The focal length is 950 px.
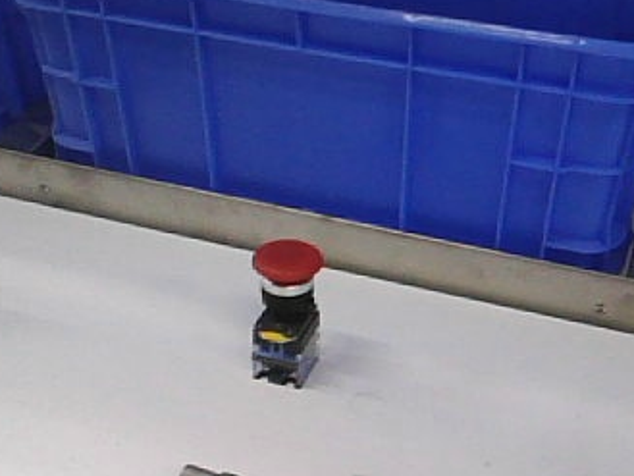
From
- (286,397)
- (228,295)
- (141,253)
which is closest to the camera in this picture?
(286,397)

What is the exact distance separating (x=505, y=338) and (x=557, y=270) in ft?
0.178

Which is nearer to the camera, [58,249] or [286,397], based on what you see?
[286,397]

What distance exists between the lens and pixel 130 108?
0.655 metres

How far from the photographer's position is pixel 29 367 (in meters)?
0.545

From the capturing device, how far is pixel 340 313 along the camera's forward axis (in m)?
0.598

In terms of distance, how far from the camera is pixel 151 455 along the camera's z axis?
482 mm

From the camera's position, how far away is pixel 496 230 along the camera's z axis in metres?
0.599

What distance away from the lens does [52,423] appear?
0.502 m

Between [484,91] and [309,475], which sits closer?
[309,475]

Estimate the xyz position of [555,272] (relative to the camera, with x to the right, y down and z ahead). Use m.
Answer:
(0.149, 0.022, 0.590)

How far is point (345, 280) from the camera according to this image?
0.632m

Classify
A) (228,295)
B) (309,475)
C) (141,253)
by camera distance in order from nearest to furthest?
(309,475), (228,295), (141,253)

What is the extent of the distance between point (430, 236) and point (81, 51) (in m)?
0.259

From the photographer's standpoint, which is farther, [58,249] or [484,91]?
[58,249]

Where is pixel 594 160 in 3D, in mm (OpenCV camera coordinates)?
(160, -44, 549)

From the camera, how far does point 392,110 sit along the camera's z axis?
0.578 meters

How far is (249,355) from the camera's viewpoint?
55.8 centimetres

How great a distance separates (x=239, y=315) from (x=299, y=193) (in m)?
0.101

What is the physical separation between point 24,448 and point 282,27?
0.916ft

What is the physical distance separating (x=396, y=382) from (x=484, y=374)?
5.3 cm

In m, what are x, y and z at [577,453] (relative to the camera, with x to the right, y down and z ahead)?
(0.136, 0.113, 0.489)

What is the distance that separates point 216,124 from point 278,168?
0.050 meters
